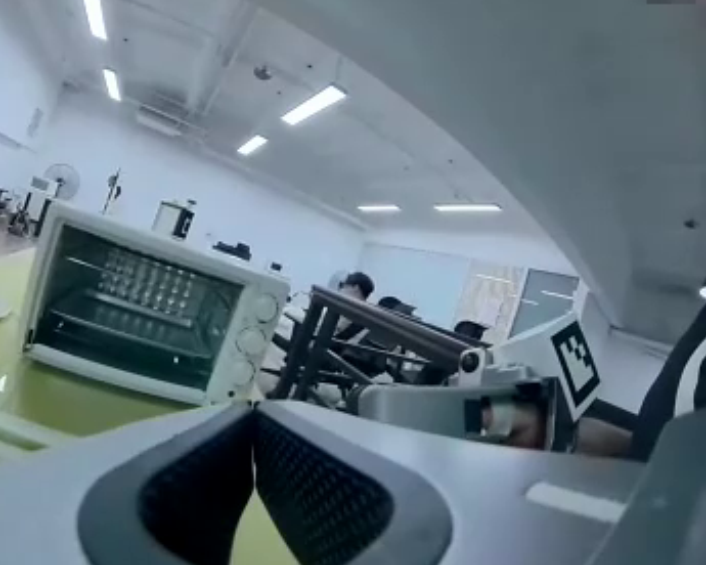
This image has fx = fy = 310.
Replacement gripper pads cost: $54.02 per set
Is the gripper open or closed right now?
It looks closed, with the fingertips meeting.

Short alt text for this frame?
Gripper facing a white toaster oven

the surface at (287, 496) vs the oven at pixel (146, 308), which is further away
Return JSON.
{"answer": "oven at pixel (146, 308)"}

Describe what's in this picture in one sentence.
A tilted wrist-camera view shows gripper fingers in front of a white toaster oven on a yellow-green table, with people and ceiling lights in a white-walled room behind.

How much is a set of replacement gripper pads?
$54.02 per set

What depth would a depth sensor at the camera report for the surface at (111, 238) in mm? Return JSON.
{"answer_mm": 365}

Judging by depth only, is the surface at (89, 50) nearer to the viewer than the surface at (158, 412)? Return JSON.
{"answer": false}

